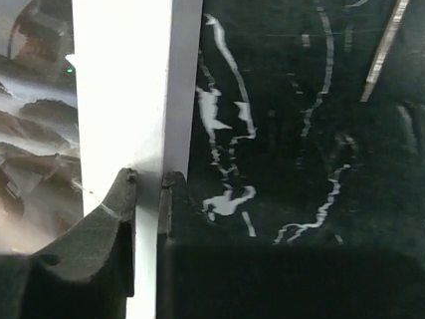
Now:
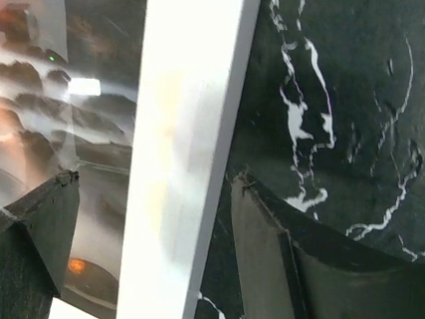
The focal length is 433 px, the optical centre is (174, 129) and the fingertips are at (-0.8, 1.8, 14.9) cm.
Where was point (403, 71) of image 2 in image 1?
[319, 45]
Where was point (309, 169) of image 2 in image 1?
[231, 164]
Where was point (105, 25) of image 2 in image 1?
[28, 20]
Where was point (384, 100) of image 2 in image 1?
[302, 80]
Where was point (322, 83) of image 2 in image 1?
[232, 64]
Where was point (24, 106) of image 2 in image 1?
out of view
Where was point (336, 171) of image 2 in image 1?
[261, 165]
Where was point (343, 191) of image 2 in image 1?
[271, 187]
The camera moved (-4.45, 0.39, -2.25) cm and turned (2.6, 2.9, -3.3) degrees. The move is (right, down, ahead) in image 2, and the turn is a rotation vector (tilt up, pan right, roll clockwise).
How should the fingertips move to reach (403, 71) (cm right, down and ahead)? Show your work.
Match in image 1: (319, 45)
Lens distortion: small
Without the rotation = (319, 45) rotated by (-2.6, -2.9, 3.3) degrees = (298, 74)
Parallax in x = 298 − 403 = -105 px
Pixels from centre = 298 − 174 = 124 px
Depth = (focal length × move right − pixels from centre × move ahead) / parallax = (433 × (-4.45) − 124 × (-2.25)) / (-105) = (-1926.85 − (-279)) / (-105) = -1647.85 / (-105) = 15.7 cm
Right of the camera = (x − centre x) × depth / focal length = (403 − 174) × 15.7 / 433 = 8.3 cm
Down from the camera = (y − centre y) × depth / focal length = (71 − 129) × 15.7 / 433 = -2.1 cm
Offset = (right, down, depth) − fingertips = (8.3, -2.1, 15.7) − (-0.8, 1.8, 14.9) = (9.1, -3.9, 0.8) cm
Would closing now pinch that exact spot? no
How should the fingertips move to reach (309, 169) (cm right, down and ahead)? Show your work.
Match in image 1: (231, 164)
Lens distortion: small
Without the rotation = (231, 164) rotated by (-2.6, -2.9, 3.3) degrees = (206, 186)
Parallax in x = 206 − 309 = -103 px
Pixels from centre = 206 − 174 = 32 px
Depth = (focal length × move right − pixels from centre × move ahead) / parallax = (433 × (-4.45) − 32 × (-2.25)) / (-103) = (-1926.85 − (-72)) / (-103) = -1854.85 / (-103) = 18.0 cm
Right of the camera = (x − centre x) × depth / focal length = (309 − 174) × 18.0 / 433 = 5.6 cm
Down from the camera = (y − centre y) × depth / focal length = (169 − 129) × 18.0 / 433 = 1.7 cm
Offset = (right, down, depth) − fingertips = (5.6, 1.7, 18.0) − (-0.8, 1.8, 14.9) = (6.4, -0.1, 3.1) cm
Would closing now pinch that exact spot? no
